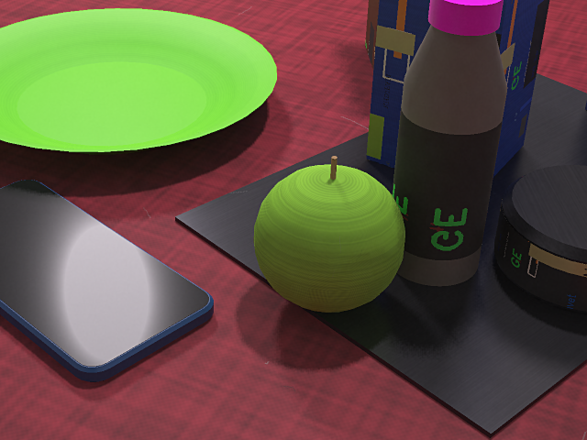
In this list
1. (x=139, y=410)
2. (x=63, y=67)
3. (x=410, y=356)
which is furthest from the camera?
(x=63, y=67)

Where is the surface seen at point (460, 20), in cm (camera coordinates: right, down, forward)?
(6.8, -8.1, 40.1)

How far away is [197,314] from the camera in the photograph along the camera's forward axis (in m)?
0.43

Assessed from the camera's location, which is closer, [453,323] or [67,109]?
[453,323]

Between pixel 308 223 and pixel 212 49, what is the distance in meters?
0.28

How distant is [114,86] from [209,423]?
30.2cm

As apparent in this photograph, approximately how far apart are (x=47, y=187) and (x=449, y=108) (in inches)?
8.73

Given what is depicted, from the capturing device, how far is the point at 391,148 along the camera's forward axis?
1.804ft

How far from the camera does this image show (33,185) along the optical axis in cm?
51.8

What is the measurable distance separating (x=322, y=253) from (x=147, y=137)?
0.20 metres

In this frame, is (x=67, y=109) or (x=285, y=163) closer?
(x=285, y=163)

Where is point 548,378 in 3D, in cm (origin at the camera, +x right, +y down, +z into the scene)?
(10.7, 6.6, 41.4)

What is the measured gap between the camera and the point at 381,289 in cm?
42.8

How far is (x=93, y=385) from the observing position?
0.41 meters

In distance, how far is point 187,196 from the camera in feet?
1.74

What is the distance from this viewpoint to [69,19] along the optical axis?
67.2cm

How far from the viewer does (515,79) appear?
52.7cm
